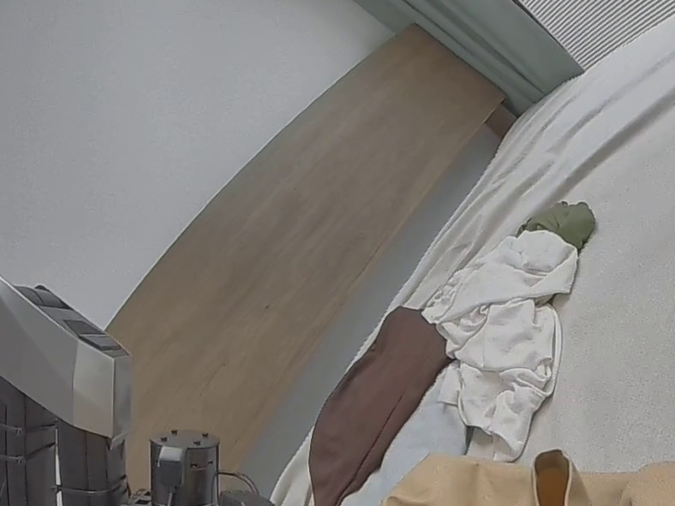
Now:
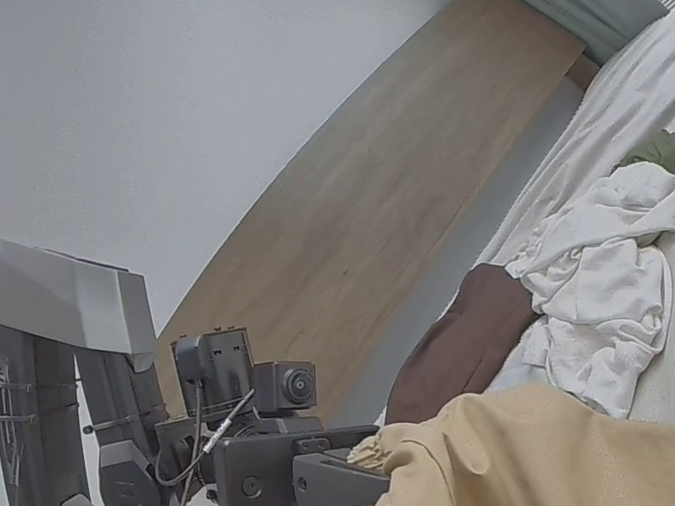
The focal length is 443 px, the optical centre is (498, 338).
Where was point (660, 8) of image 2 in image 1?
[576, 68]
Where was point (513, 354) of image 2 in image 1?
[429, 393]
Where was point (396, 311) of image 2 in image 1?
[316, 345]
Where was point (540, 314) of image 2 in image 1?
[452, 359]
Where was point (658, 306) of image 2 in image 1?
[549, 358]
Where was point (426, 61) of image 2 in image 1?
[354, 103]
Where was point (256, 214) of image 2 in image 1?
[183, 245]
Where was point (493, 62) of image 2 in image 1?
[418, 108]
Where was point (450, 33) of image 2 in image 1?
[378, 77]
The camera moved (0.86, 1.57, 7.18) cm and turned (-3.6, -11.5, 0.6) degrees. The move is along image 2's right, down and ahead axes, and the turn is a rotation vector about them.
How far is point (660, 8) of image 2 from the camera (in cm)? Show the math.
In image 1: (576, 68)
Lens distortion: too large to triangulate
Estimated depth ≈ 98.3 cm
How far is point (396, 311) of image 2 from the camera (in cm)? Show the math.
In image 1: (316, 345)
Lens distortion: too large to triangulate
Estimated depth ≈ 93.9 cm
